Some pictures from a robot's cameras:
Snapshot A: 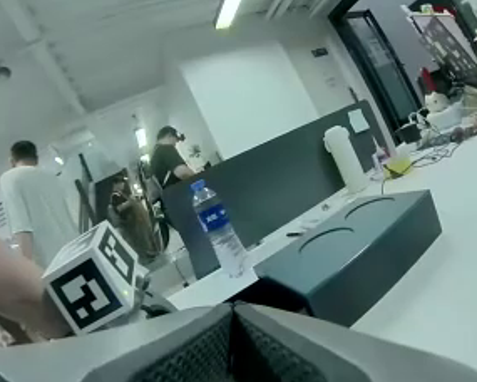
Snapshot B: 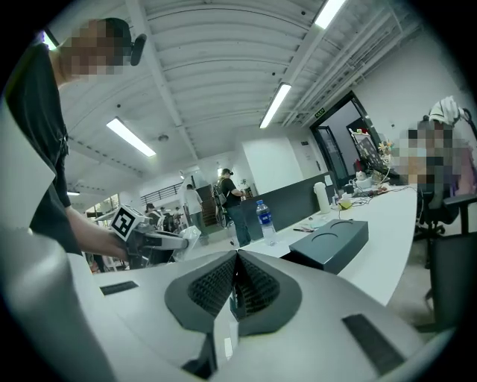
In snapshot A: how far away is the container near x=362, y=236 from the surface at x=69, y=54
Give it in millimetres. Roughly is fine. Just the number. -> 3027
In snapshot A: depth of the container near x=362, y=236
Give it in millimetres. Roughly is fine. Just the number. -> 297
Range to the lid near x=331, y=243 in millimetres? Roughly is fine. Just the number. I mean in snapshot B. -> 253
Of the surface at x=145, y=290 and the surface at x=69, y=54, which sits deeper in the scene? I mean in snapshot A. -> surface at x=69, y=54
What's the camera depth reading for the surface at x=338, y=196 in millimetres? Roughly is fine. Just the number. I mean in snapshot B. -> 687
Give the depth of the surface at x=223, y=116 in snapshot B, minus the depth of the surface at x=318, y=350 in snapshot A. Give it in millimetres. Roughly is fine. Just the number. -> 2066
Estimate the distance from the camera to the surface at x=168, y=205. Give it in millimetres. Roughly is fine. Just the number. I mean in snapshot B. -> 3375
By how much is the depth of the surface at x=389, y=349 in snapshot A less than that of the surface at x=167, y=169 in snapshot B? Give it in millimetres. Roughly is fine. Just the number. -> 3370
